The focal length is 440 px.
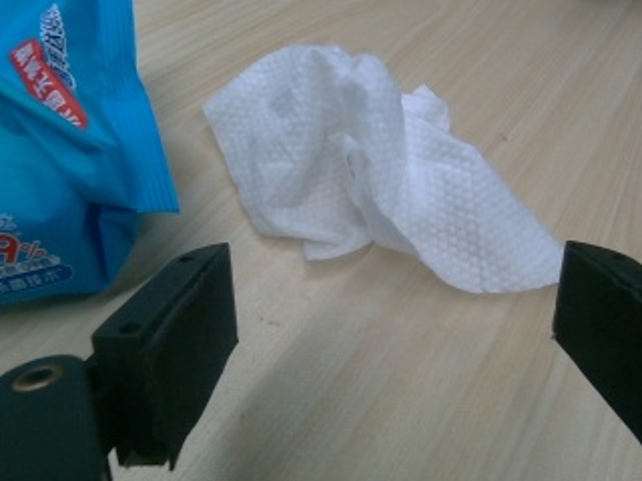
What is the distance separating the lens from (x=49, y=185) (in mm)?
121

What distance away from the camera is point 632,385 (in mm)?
70

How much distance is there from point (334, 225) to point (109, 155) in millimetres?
82

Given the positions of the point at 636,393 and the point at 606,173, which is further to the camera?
the point at 606,173

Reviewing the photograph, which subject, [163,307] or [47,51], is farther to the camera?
[47,51]

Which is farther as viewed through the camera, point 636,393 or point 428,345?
point 428,345

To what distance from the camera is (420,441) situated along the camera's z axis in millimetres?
137

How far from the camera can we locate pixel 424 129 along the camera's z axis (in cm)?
17.3

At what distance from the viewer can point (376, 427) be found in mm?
138

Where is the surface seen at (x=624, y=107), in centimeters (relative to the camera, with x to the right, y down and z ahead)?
(17.8, -7.8, 24.1)

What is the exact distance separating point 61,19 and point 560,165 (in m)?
0.217

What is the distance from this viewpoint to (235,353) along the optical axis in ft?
0.478

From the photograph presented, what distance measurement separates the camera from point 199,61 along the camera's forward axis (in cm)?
21.5

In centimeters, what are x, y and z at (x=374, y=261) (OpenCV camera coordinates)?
(2.1, 0.8, 16.9)

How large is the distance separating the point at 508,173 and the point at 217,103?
0.446 feet

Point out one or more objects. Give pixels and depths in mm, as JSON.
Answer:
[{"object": "wipe", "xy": [380, 189], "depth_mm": 157}, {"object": "pack", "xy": [19, 151], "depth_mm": 121}]

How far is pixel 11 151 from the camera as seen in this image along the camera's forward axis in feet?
0.395

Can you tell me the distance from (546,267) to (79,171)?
156 millimetres
